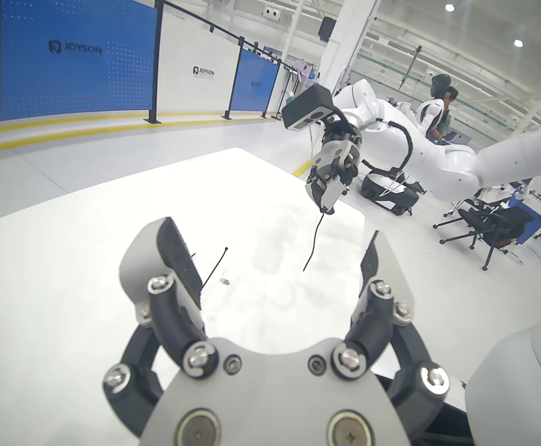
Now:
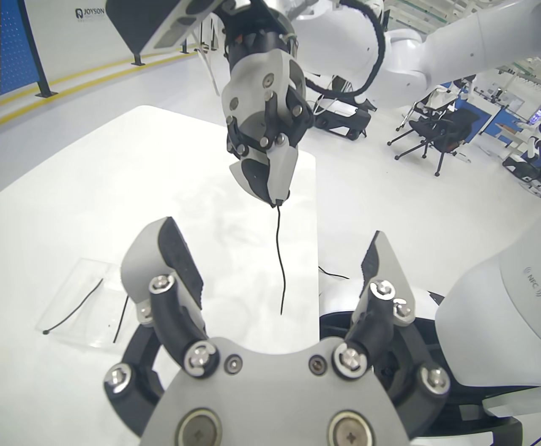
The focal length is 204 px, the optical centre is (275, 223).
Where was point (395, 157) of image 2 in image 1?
[440, 241]
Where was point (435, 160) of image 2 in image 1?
[484, 254]
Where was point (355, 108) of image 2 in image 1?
[404, 187]
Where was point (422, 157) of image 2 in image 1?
[470, 247]
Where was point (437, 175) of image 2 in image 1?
[484, 269]
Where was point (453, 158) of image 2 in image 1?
[504, 256]
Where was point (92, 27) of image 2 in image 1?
[202, 82]
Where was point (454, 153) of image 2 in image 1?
[504, 250]
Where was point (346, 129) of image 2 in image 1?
[392, 204]
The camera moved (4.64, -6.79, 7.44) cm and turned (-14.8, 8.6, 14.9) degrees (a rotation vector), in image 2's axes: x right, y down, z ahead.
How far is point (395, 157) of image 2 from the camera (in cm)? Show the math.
Match in image 1: (440, 241)
Lens distortion: too large to triangulate
Estimated depth ≈ 243.0 cm
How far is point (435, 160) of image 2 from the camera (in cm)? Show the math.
Match in image 1: (484, 254)
Lens distortion: too large to triangulate
Estimated depth ≈ 269.8 cm
